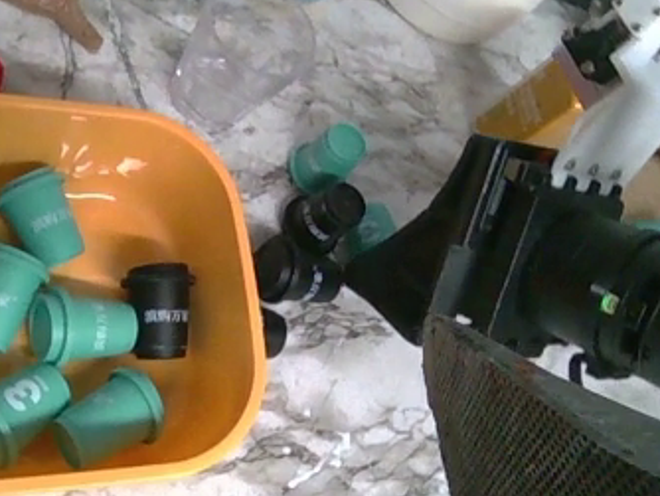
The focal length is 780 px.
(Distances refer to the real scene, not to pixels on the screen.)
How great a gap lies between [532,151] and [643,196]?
303mm

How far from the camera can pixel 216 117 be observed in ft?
1.414

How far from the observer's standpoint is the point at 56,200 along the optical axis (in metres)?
0.342

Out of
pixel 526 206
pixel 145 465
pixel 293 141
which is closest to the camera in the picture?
pixel 145 465

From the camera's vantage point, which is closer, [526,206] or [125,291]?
[526,206]

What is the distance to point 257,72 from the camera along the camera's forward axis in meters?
0.439

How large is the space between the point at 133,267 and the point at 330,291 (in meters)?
0.112

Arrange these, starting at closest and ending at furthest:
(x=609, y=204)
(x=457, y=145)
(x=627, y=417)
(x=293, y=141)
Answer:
(x=627, y=417) < (x=609, y=204) < (x=293, y=141) < (x=457, y=145)

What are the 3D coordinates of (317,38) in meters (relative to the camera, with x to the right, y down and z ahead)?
(-0.009, -0.140, 0.518)

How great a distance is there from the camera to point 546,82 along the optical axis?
506 millimetres

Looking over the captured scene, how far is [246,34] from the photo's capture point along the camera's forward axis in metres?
0.449

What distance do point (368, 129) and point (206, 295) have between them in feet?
0.637

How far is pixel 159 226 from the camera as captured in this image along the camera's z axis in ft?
1.277

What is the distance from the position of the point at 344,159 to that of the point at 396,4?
18.4 centimetres

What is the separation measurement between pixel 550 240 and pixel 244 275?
0.132 m

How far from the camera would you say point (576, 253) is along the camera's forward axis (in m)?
0.338

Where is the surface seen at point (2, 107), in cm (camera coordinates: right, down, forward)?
(-13.8, -6.0, 31.1)

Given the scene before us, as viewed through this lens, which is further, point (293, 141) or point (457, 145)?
point (457, 145)

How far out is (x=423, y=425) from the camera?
44.3 cm

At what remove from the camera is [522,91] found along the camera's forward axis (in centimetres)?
52.1

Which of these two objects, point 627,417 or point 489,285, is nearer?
point 627,417

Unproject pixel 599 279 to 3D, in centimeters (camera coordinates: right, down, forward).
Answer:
(10.6, 1.2, 32.7)

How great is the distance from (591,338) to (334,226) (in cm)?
14.2
